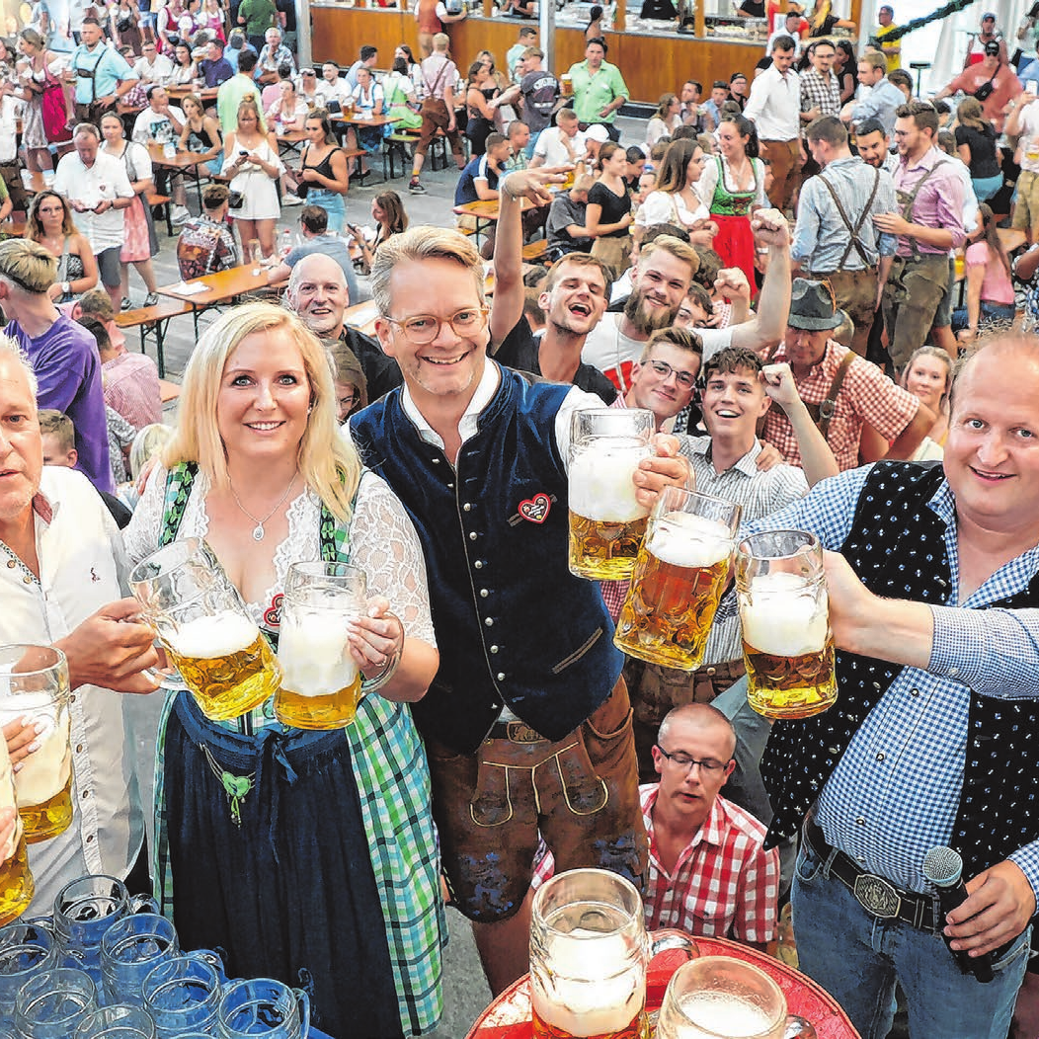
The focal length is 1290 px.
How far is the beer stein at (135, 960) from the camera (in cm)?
162.3
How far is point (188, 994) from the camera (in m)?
1.59
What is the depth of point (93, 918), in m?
1.74
